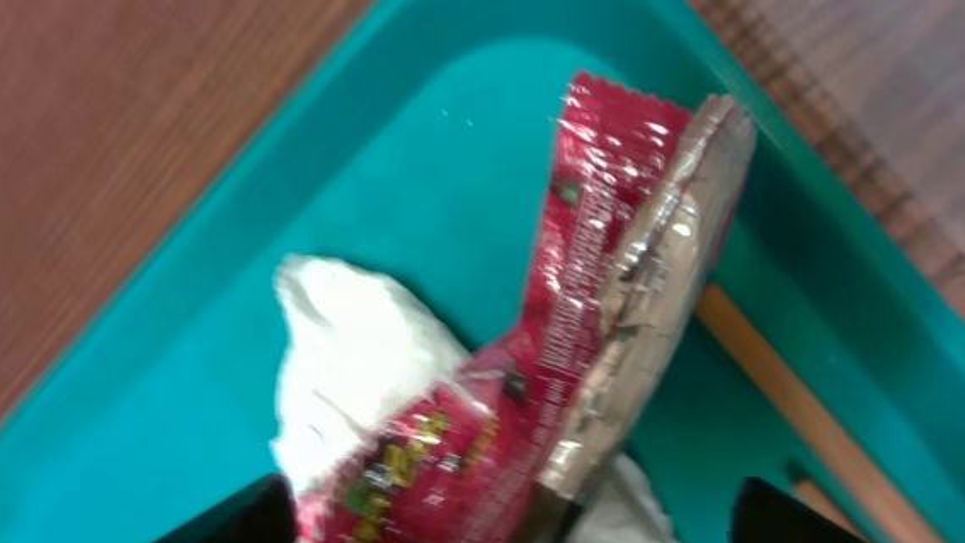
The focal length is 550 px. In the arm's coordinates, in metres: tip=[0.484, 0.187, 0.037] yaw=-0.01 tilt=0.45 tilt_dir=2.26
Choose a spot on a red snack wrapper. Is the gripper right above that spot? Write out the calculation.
Red snack wrapper: pixel (411, 518)
Where the gripper would land: (509, 506)
Gap right in the image ≈ -0.024 m
Gap up in the image ≈ -0.010 m
Image right, in the arm's axes = (cos(yaw), sin(yaw)) = (cos(-0.01), sin(-0.01)) = (1.000, -0.010)
Image up, in the arm's axes = (-sin(yaw), cos(yaw)) = (0.010, 1.000)
Move = gap right × image right + gap up × image up = -0.024 × (1.000, -0.010) + (-0.010) × (0.010, 1.000) = (-0.024, -0.010) m
New position = tip + move = (0.484, 0.187) + (-0.024, -0.010) = (0.460, 0.177) m
Distance to move = √((-0.024)² + (-0.010)²) = 0.026 m
Lined up (within 0.02 m)? 0.026 ≥ 0.02, so no
